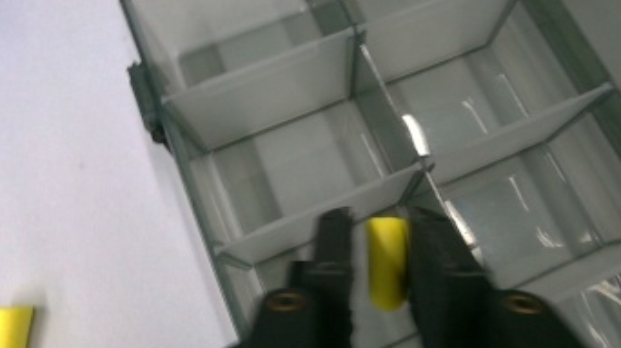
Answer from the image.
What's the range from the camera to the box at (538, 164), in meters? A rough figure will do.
0.15
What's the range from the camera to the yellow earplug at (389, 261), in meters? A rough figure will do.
0.09
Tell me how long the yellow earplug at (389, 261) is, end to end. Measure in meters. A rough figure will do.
0.02
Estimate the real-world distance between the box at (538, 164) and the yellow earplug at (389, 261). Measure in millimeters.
98
